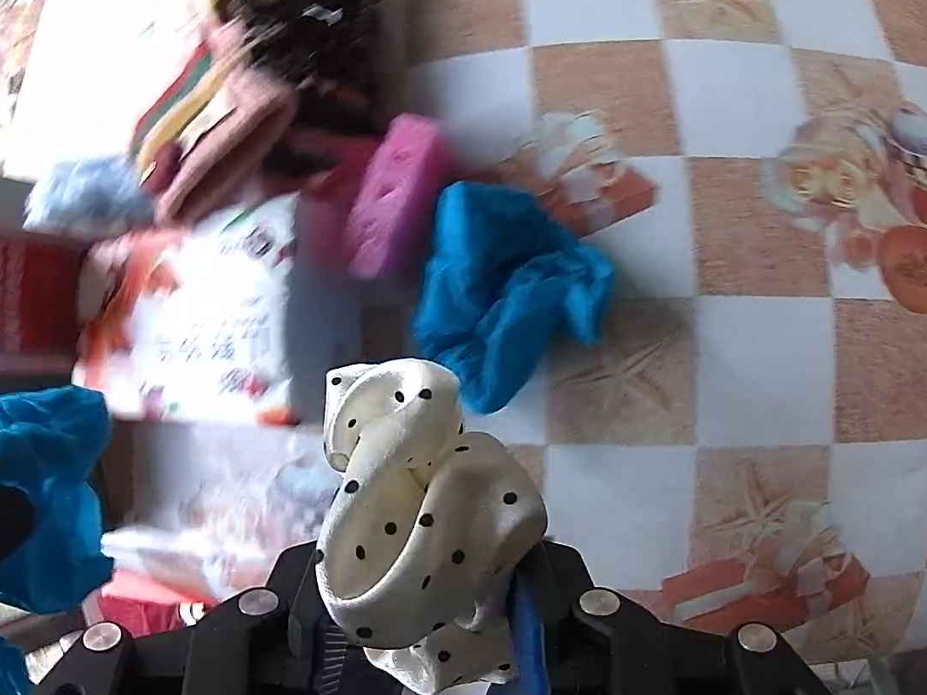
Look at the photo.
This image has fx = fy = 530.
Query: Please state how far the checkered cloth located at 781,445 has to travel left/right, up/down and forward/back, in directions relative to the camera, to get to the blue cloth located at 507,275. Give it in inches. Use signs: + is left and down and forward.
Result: [4.8, -2.6, 0.1]
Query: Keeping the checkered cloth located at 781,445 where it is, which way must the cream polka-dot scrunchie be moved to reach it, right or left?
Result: right
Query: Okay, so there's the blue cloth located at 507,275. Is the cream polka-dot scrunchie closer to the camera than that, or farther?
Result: closer
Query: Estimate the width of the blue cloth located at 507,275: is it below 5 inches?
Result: yes
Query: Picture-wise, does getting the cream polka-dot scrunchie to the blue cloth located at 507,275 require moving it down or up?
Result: up
